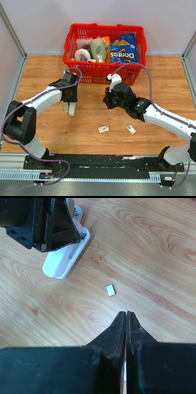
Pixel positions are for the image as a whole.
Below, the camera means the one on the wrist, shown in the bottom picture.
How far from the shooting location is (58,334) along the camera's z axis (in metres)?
0.360

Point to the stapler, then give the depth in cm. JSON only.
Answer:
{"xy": [64, 261], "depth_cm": 31.0}

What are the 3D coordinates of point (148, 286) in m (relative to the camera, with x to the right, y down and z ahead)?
(0.089, -0.016, 0.298)

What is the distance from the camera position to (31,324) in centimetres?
38.9

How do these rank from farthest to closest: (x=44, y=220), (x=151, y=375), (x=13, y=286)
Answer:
(x=13, y=286) > (x=44, y=220) > (x=151, y=375)

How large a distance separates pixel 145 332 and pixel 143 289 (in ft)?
0.711

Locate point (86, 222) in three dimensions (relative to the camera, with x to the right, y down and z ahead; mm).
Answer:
(-22, -150, 363)

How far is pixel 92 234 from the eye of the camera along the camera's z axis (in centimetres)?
35.4

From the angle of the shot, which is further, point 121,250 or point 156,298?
point 121,250

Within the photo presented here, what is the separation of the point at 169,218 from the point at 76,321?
25.6cm

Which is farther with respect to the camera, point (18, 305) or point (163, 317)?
point (18, 305)

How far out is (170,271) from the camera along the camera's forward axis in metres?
0.285

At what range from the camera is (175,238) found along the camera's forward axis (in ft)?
0.942

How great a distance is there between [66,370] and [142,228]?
325 millimetres

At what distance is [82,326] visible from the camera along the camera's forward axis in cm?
34.1

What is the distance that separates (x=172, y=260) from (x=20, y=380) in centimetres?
30.0

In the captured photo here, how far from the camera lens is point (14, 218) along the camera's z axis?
0.649ft

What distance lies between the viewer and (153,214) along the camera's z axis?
308 millimetres
